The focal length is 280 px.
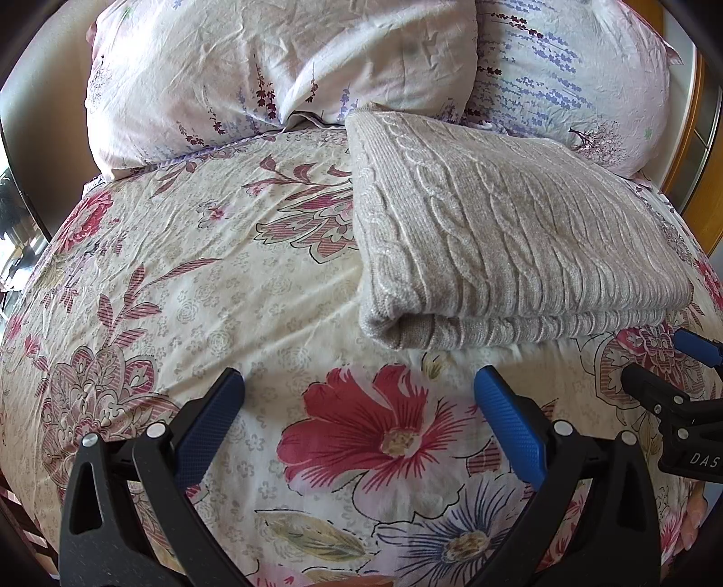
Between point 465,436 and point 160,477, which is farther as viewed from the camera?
point 465,436

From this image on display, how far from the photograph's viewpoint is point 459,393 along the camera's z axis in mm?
103

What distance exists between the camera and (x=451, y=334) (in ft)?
0.355

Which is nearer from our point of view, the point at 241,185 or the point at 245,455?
the point at 245,455

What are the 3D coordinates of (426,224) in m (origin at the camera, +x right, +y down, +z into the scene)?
(0.025, -0.027, 0.101)

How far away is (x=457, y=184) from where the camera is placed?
0.350 feet

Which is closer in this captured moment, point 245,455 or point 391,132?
point 245,455

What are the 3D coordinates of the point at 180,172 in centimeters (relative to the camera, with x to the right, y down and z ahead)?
(-19.9, -13.5, 23.7)

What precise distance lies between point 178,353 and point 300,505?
0.296 ft

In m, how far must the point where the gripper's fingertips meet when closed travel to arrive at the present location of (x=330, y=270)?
0.050

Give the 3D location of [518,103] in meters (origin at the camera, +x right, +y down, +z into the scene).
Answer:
(0.199, -0.241, 0.245)

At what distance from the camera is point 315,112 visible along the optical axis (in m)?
0.253

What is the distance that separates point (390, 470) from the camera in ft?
0.281

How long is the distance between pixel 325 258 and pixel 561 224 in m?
0.125

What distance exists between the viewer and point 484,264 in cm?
9.6

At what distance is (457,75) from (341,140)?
149 millimetres

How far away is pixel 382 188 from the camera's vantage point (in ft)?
0.374

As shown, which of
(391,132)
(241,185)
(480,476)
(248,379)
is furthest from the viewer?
(241,185)

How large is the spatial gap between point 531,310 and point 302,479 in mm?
112

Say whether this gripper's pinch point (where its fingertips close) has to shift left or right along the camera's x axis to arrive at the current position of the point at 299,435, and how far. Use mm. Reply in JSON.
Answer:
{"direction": "left", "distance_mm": 23}

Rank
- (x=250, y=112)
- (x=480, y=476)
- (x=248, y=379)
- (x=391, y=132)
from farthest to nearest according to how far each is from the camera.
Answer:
(x=250, y=112) → (x=391, y=132) → (x=248, y=379) → (x=480, y=476)

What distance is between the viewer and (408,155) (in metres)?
0.119

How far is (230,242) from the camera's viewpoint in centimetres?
16.2

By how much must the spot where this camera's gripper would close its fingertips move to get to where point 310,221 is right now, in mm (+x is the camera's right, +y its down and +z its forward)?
(-31, -80, 36)

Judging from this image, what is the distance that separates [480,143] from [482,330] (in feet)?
0.395

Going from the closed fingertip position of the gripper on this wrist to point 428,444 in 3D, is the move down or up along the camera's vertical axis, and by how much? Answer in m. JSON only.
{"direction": "down", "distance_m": 0.022}
